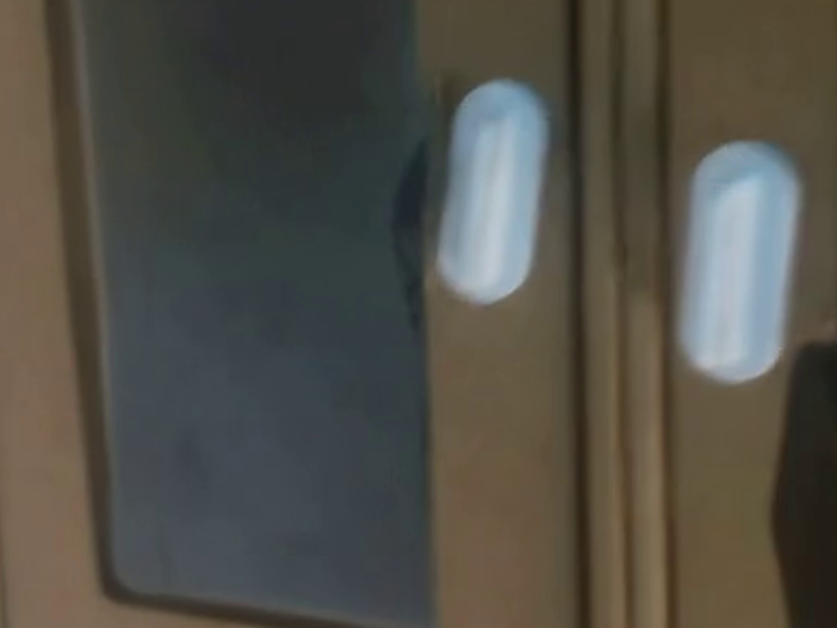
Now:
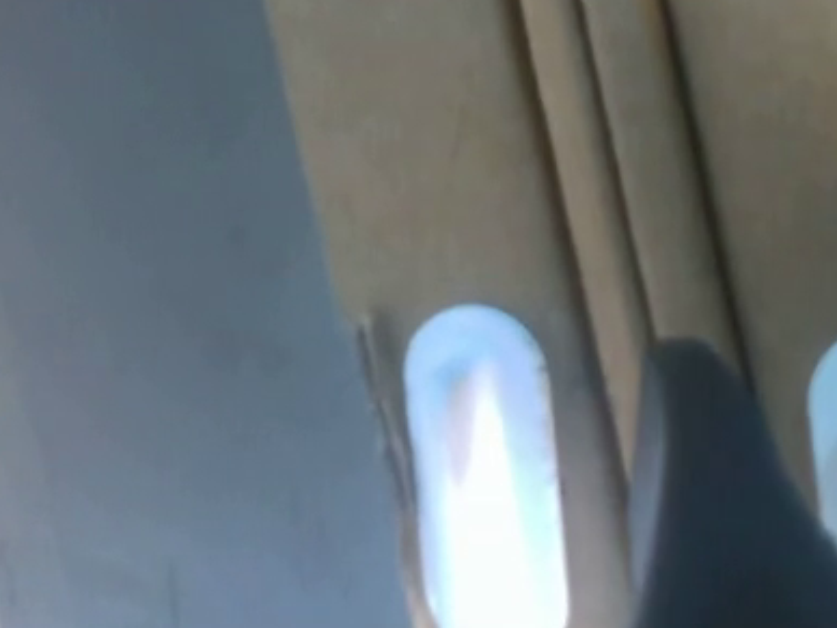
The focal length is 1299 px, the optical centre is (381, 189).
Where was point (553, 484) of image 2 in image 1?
[532, 200]
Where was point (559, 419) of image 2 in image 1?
[543, 163]
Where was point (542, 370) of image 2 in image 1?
[540, 131]
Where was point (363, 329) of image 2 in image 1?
[435, 85]
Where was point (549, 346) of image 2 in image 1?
[546, 118]
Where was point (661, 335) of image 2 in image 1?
[616, 121]
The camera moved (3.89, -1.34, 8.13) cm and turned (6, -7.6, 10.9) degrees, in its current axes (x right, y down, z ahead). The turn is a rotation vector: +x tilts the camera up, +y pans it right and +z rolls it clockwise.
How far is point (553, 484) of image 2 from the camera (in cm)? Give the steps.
In image 1: (532, 200)
Lens distortion: small
Corrected for the turn = (532, 200) rotated by (-6, 7.6, -10.9) degrees = (723, 292)
Parallax in y = 292 - 484 = -192 px
Pixels from centre = 292 - 189 = 103 px
Depth = (focal length · move down - pixels from centre · move ahead) / parallax = (1299 · (-1.34) - 103 · 8.13) / (-192) = (-1740.66 - 837.39) / (-192) = -2578.05 / (-192) = 13.4 cm
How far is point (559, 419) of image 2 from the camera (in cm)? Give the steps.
In image 1: (543, 163)
Lens distortion: small
Corrected for the turn = (543, 163) rotated by (-6, 7.6, -10.9) degrees = (727, 252)
Parallax in x = 727 - 559 = 168 px
Pixels from centre = 727 - 381 = 346 px
Depth = (focal length · move right - pixels from centre · move ahead) / parallax = (1299 · 3.89 - 346 · 8.13) / 168 = (5053.11 - 2812.98) / 168 = 2240.13 / 168 = 13.3 cm
